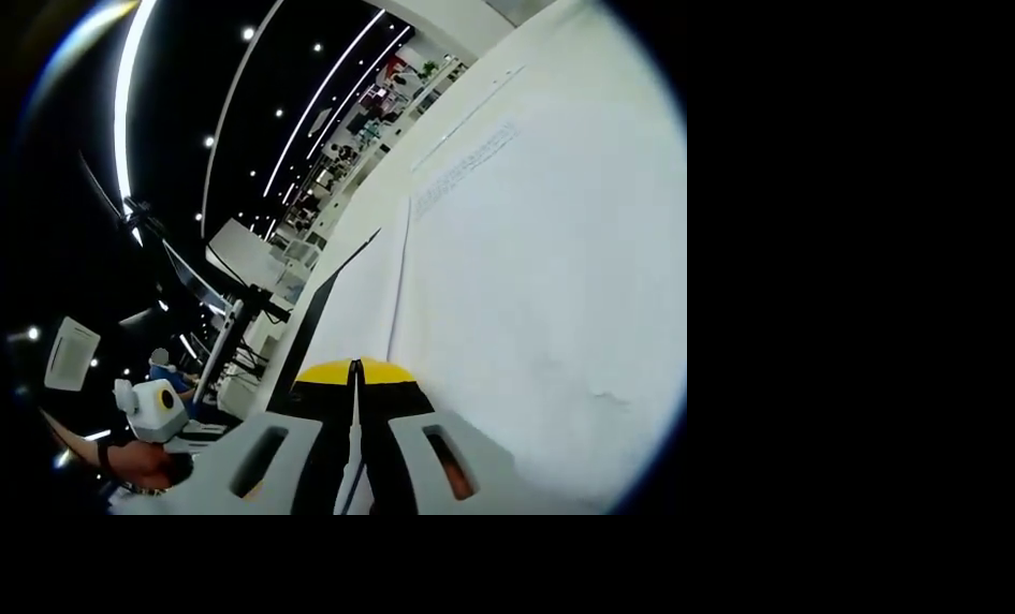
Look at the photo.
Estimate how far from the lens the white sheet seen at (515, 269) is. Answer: about 79 mm
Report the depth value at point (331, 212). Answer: about 2724 mm
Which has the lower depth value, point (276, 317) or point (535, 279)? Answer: point (535, 279)
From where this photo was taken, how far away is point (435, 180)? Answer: about 224 mm
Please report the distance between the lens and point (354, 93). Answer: about 5259 mm
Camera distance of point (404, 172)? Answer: about 412 mm
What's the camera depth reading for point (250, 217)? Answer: about 5242 mm
